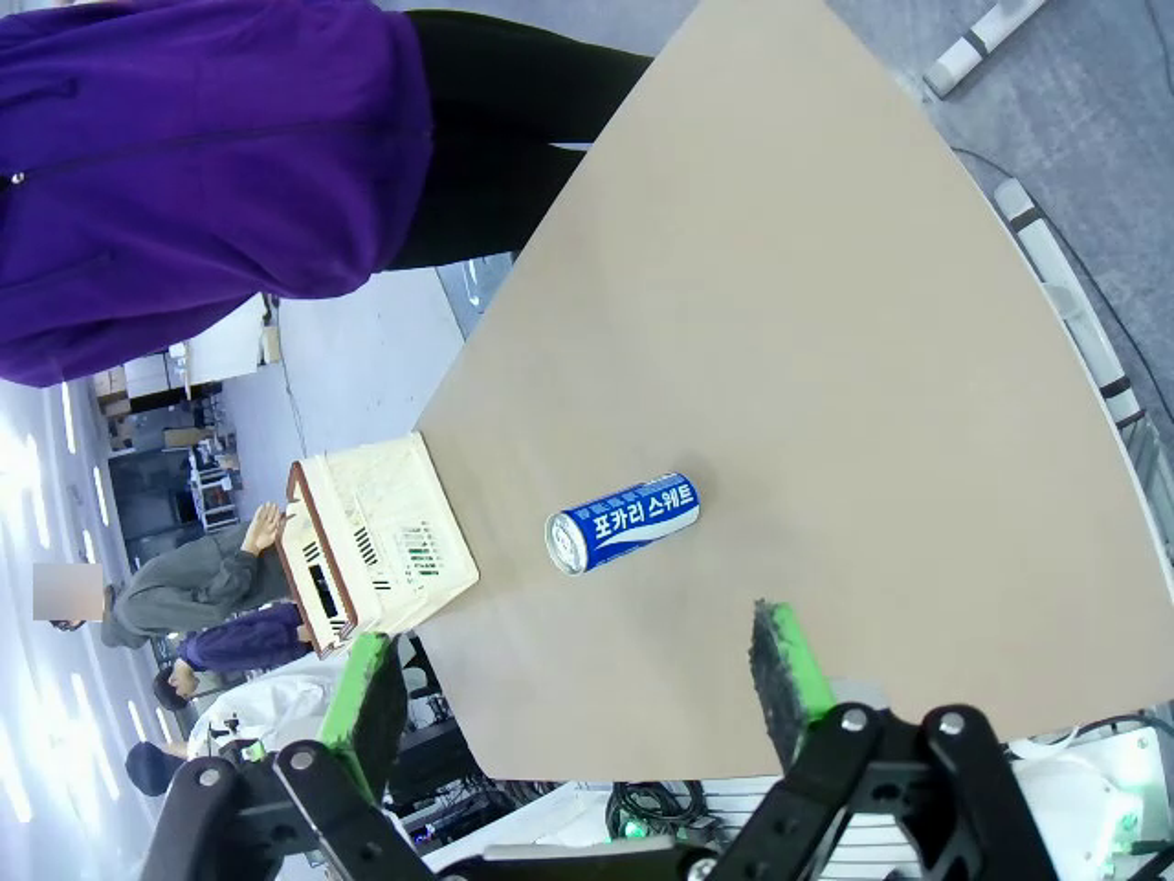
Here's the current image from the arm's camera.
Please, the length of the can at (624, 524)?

0.140 meters

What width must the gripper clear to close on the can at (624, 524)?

0.047 meters

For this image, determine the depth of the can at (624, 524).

0.521 meters

